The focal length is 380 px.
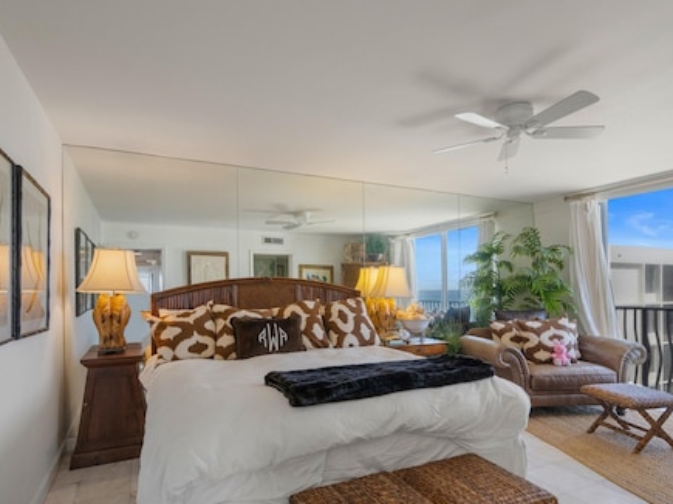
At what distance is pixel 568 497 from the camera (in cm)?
217

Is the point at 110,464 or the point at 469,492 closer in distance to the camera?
the point at 469,492

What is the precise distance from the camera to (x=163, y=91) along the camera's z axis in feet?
7.35

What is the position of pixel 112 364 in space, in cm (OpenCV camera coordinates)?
(-156, 78, 257)

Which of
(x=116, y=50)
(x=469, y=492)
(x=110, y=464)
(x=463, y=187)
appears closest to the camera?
(x=469, y=492)

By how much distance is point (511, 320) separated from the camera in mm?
4037

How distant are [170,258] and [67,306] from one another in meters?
0.87

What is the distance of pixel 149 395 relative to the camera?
6.35 feet

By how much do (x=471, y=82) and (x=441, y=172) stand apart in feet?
5.62

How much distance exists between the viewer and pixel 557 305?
446cm

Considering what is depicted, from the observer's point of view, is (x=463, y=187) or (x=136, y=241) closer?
(x=136, y=241)

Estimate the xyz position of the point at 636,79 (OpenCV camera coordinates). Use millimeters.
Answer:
(1639, -935, 2189)

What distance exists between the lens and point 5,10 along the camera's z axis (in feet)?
5.18

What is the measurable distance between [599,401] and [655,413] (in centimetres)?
98

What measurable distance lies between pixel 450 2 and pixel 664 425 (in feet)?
12.4

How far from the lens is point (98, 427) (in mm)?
2541

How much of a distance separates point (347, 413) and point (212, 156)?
256 cm

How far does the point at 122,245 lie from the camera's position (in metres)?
3.42

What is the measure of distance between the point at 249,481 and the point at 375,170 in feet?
9.86

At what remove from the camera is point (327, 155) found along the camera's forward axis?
11.0 ft

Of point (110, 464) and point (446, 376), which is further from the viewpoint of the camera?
point (110, 464)

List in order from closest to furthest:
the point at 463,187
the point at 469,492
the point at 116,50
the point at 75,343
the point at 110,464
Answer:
the point at 469,492 < the point at 116,50 < the point at 110,464 < the point at 75,343 < the point at 463,187

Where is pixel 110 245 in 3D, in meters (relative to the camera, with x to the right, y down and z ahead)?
(-2.05, -0.05, 3.42)
